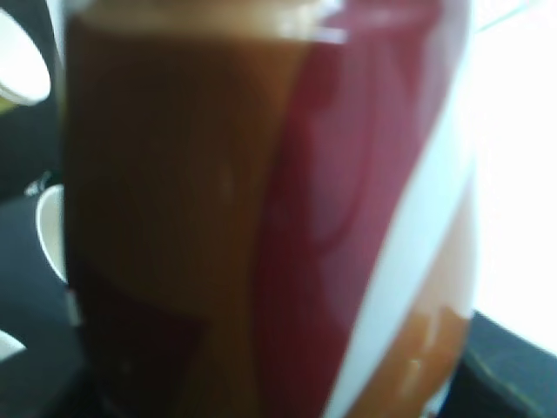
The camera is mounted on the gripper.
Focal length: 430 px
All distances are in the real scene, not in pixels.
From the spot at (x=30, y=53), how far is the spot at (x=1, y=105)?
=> Approx. 3.0 in.
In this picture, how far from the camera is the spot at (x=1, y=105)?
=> Approx. 13.3 in.
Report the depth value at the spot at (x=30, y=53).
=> Approx. 15.3 in.
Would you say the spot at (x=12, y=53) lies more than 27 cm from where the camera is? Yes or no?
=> Yes.
